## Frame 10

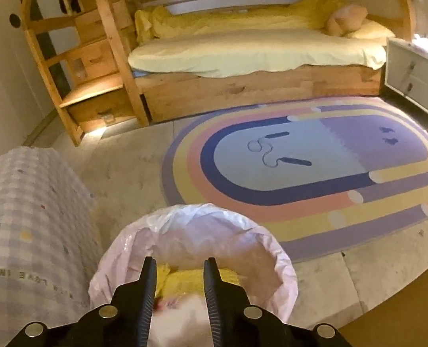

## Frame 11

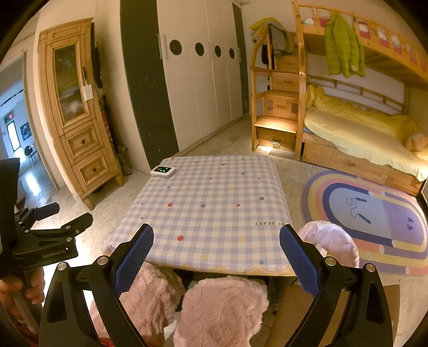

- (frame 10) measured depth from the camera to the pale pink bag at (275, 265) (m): 0.284
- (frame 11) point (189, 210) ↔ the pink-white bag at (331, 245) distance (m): 0.553
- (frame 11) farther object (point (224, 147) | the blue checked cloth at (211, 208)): point (224, 147)
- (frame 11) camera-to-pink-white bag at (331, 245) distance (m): 0.489
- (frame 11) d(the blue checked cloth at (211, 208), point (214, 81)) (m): 1.830
